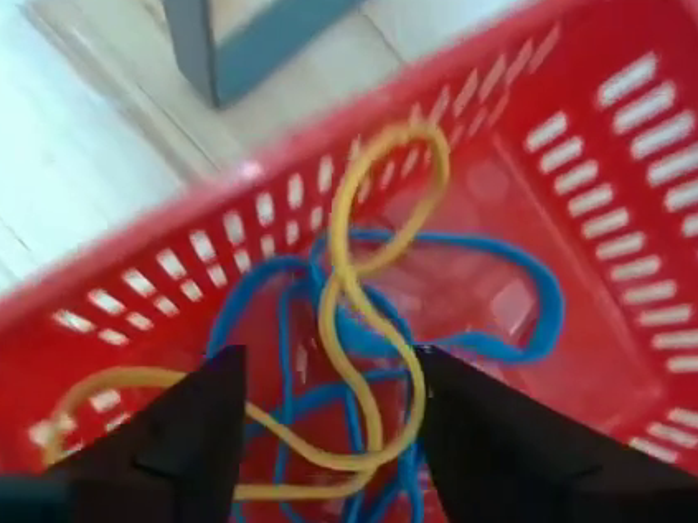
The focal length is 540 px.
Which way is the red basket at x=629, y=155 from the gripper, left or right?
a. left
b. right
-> b. right
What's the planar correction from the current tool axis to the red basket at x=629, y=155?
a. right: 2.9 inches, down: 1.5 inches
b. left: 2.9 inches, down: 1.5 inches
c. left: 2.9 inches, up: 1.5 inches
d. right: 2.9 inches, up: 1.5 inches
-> d. right: 2.9 inches, up: 1.5 inches
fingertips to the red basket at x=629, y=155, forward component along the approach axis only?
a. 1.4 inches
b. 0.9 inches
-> a. 1.4 inches
